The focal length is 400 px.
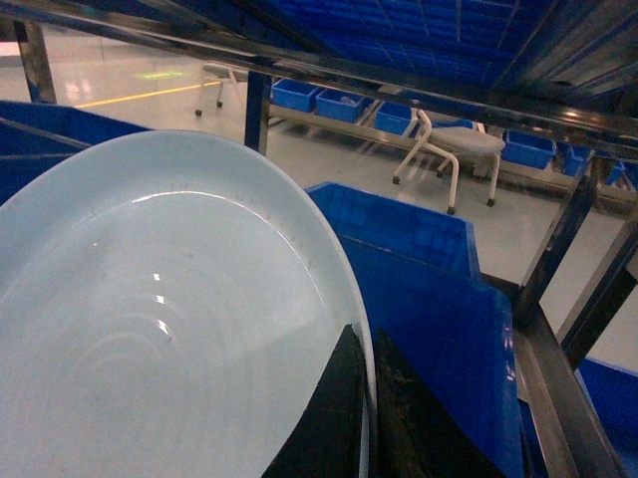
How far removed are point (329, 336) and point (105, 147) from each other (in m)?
0.10

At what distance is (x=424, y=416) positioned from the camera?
0.229 ft

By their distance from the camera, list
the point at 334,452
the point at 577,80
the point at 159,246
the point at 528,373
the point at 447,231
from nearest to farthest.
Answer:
the point at 334,452 < the point at 159,246 < the point at 577,80 < the point at 528,373 < the point at 447,231

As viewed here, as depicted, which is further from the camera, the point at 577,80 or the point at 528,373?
the point at 528,373

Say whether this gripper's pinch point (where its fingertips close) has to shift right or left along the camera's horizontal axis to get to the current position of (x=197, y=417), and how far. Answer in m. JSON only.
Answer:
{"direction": "left", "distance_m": 0.044}

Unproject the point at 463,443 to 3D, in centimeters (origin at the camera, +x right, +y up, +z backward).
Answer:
(2.3, -3.2, -6.6)

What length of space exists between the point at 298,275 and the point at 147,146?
0.07m

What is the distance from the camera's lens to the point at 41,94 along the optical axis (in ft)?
3.45

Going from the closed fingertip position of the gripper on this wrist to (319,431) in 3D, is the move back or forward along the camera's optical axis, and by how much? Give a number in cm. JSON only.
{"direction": "back", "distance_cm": 3.5}

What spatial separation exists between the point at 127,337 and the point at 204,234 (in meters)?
0.04

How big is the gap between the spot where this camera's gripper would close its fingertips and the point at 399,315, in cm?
38.6

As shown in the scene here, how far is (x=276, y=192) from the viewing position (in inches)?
4.58

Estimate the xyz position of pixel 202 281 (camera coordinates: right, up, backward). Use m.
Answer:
(-0.040, -0.011, -0.131)

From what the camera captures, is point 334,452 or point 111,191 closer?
point 334,452

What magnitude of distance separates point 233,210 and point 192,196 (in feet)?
0.06

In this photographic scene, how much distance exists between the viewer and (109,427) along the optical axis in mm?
117

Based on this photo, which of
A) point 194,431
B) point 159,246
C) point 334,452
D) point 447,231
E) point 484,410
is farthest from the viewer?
point 447,231

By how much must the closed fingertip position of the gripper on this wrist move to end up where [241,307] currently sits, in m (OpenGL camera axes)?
(-0.034, 0.005, -0.022)

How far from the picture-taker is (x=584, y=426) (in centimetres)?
52.0

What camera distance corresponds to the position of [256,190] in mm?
123

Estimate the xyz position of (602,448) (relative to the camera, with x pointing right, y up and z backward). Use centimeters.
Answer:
(33.5, -24.2, -47.8)

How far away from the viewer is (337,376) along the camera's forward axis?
0.08m

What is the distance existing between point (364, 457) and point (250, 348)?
0.156 ft

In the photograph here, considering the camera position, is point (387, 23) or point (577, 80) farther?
point (387, 23)

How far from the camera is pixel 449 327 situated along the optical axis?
17.74 inches

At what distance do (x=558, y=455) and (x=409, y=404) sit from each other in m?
0.57

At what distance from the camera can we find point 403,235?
87.2 cm
